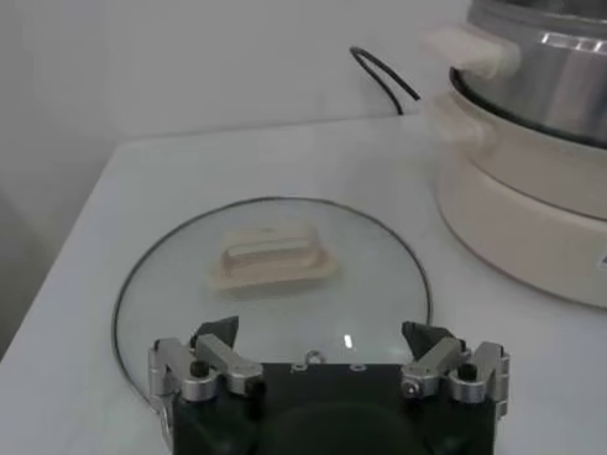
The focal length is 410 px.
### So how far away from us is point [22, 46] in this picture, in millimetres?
533 mm.

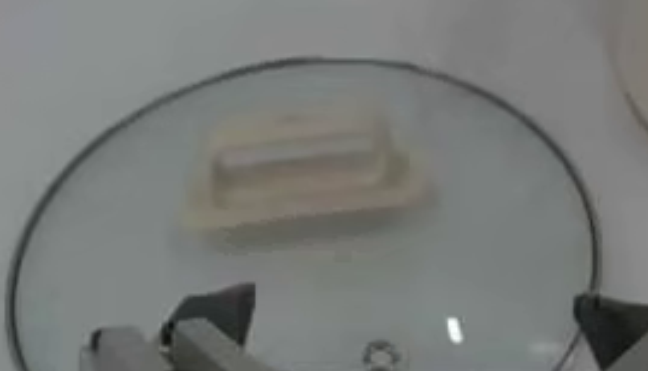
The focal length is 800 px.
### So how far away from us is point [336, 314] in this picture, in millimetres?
361 mm.

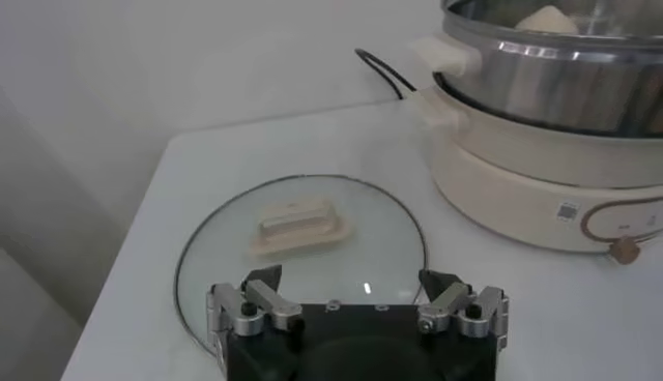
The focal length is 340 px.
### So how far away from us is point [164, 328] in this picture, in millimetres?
335 mm.

